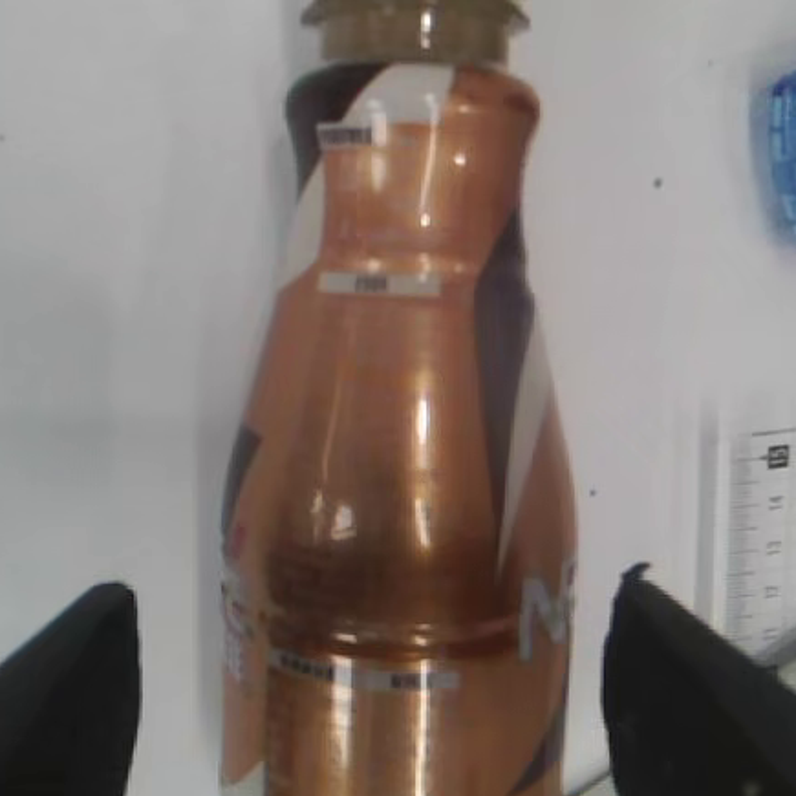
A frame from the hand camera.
Q1. Estimate the left/right move needed to align the gripper with the bottle seen at (399,522). [m]
A1. 0.003m right.

Q2. In the hand cam, gripper up or down to aim squarely at the bottle seen at (399,522)?
A2. Up.

